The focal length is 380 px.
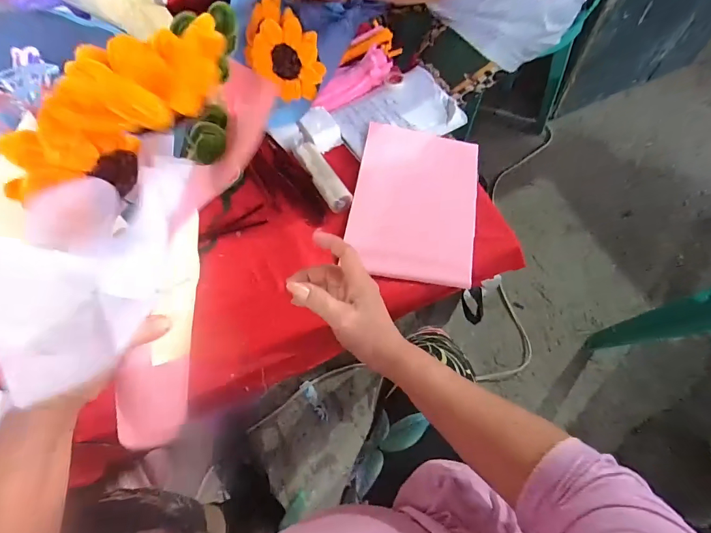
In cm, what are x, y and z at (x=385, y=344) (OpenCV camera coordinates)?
(2.6, 6.9, 33.4)

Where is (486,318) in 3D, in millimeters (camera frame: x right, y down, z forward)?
(342, 135, 983)

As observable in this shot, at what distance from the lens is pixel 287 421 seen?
35.76 inches

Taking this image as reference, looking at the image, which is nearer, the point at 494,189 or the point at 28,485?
the point at 28,485

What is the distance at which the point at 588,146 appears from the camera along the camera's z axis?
1256 millimetres

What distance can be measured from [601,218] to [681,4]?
1.938 ft

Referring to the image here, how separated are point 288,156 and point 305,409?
61.9 cm

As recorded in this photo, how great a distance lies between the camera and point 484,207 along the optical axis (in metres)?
0.544

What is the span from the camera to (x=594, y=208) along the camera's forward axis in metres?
1.216

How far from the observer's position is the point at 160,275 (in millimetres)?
286

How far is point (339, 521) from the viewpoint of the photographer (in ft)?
1.217

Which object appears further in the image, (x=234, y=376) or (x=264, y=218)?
(x=264, y=218)

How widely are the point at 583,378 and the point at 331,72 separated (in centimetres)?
88.5

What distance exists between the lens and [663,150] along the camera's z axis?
3.624ft

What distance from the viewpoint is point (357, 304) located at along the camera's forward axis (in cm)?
33.7

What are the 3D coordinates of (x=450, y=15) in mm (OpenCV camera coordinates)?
(186, -492, 740)

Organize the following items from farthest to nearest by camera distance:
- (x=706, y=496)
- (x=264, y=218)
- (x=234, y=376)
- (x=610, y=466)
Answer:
(x=706, y=496), (x=264, y=218), (x=234, y=376), (x=610, y=466)

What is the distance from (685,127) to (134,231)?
1468 millimetres

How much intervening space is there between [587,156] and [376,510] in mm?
1307

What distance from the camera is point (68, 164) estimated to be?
0.824ft

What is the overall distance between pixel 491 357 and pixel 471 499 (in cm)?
63.7

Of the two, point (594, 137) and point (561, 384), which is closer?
point (561, 384)

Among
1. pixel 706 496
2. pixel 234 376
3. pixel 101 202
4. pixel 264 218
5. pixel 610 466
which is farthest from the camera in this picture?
pixel 706 496
